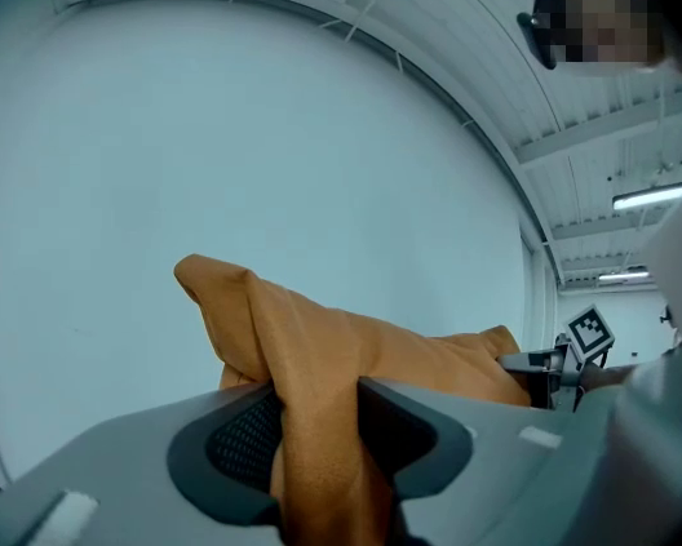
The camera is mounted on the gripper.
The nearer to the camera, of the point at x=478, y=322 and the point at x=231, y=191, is the point at x=231, y=191.
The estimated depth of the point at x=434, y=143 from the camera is 84.5 centimetres.
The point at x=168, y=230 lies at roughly 31.0 centimetres from the camera.
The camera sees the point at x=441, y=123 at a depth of 94.9 centimetres.
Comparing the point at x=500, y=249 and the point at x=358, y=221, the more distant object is the point at x=500, y=249.
